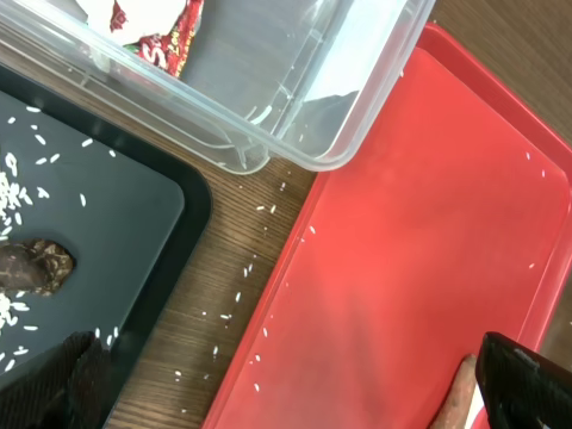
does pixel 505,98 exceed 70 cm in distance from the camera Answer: No.
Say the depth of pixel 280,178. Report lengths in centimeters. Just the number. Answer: 27.5
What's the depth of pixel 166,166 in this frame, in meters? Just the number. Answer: 0.233
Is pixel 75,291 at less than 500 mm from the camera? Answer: Yes.
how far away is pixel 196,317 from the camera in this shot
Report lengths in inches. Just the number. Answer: 10.3
